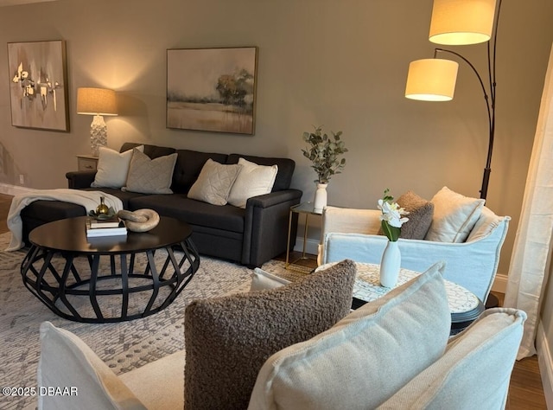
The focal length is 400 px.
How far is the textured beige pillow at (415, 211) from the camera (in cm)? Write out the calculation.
Endpoints: (411, 191), (411, 239)
True span ≈ 28.3 cm
Apparent span = 239 − 191 = 48 px
Distance = focal length × true span ÷ apparent span = 400 × 28.3 ÷ 48 = 235.8 cm
